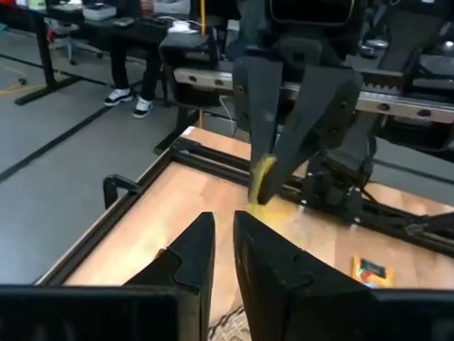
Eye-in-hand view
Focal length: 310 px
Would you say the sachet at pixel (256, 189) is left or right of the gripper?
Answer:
To center on the sachet at pixel (256, 189), the arm must translate right.
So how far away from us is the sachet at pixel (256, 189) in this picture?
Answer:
Measured from the camera, the sachet at pixel (256, 189) is 6.4 in away.
